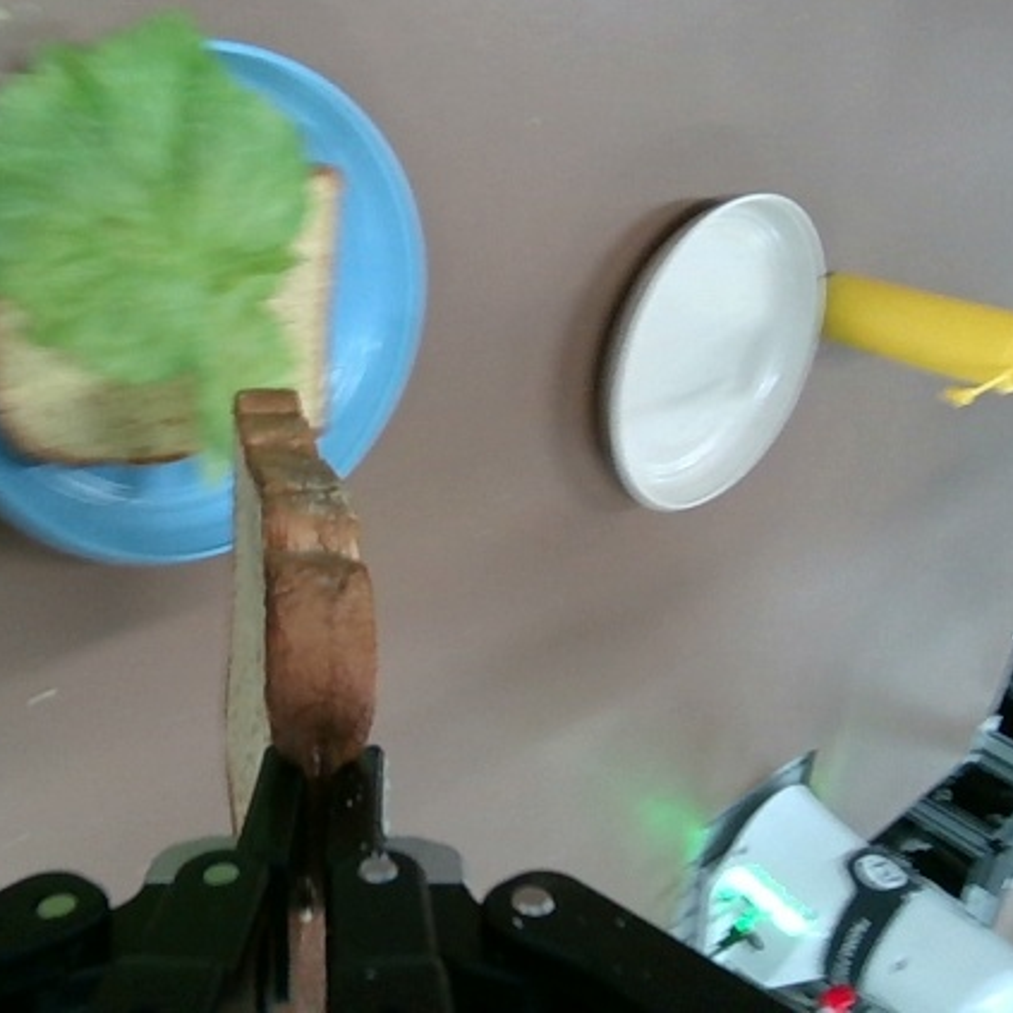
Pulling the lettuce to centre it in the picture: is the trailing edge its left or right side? left
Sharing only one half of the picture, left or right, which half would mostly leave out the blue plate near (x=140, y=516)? right
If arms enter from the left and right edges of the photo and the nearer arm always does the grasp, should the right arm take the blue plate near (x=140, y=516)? no
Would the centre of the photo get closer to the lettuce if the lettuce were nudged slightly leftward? no
